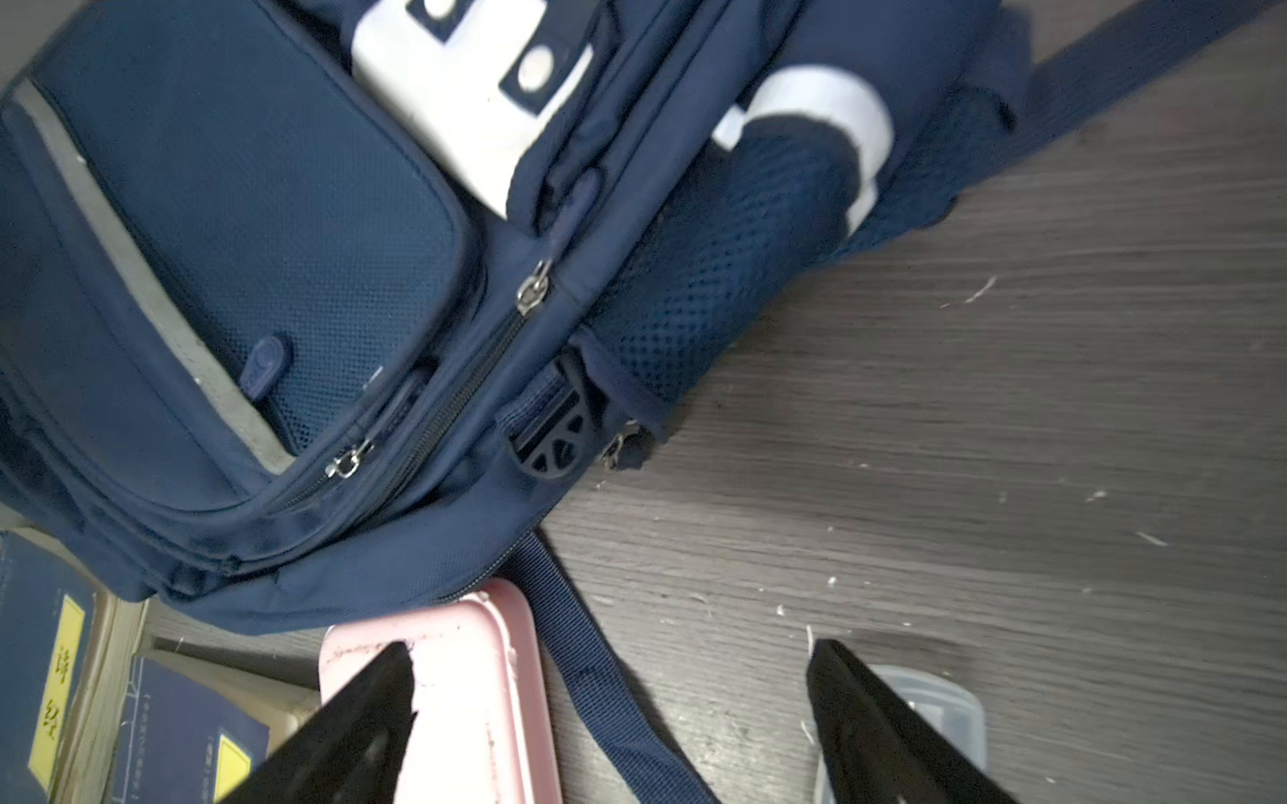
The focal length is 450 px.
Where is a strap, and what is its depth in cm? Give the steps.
Pixel: (659, 774)
Endpoints: (572, 702), (620, 670)
Size in the image = √((620 - 572)² + (702 - 670)²) = 58 px
Actual size ≈ 2.4 cm
Distance = focal length × actual size / size in the image = 450 × 2.4 / 58 = 18.6 cm
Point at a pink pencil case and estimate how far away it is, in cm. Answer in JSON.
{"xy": [480, 746], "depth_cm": 16.3}
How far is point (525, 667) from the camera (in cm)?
17.6
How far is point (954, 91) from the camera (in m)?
0.14
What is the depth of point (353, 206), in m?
0.16
